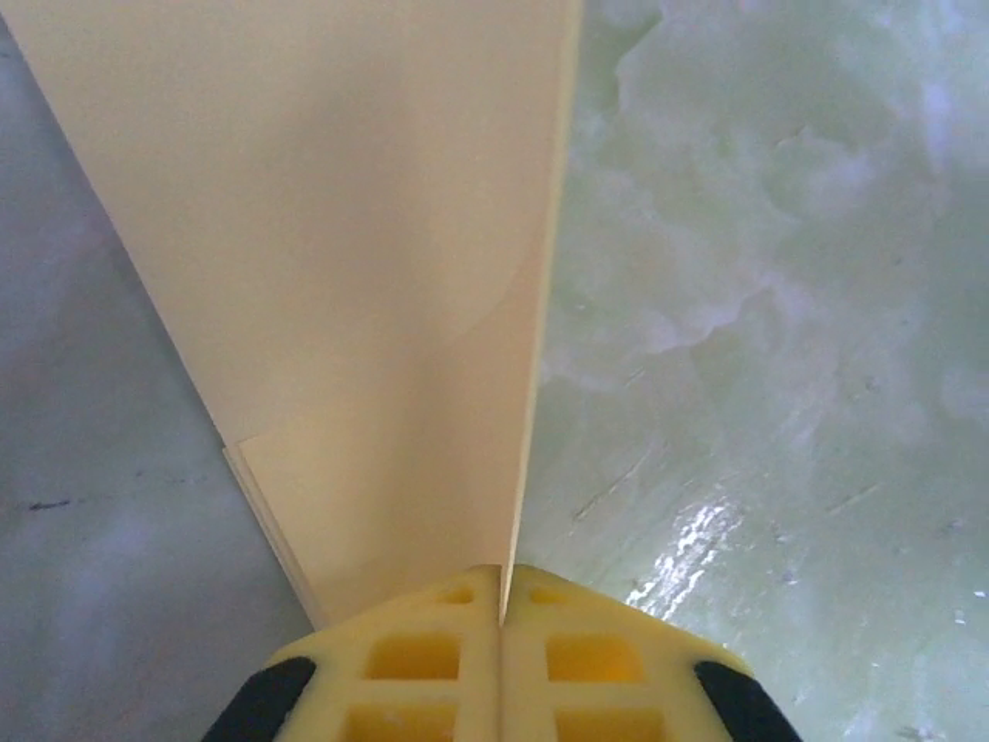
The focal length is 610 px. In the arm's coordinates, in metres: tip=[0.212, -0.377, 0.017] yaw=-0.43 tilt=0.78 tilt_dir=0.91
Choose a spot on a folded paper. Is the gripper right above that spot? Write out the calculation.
Folded paper: at (356, 279)
Going straight down, the gripper lands at: (497, 559)
Error right in the image ≈ -0.025 m
Error up in the image ≈ 0.045 m
Image right, in the arm's axes = (cos(yaw), sin(yaw)) = (cos(-0.43), sin(-0.43)) = (0.909, -0.417)
Image up, in the arm's axes = (-sin(yaw), cos(yaw)) = (0.417, 0.909)
Move = error right × image right + error up × image up = -0.025 × (0.909, -0.417) + 0.045 × (0.417, 0.909) = (-0.004, 0.051) m
New position = tip + move = (0.212, -0.377) + (-0.004, 0.051) = (0.208, -0.326) m
Length of the move = √((-0.004)² + 0.051²) = 0.051 m
Lined up (within 0.02 m)? 0.051 ≥ 0.02, so no
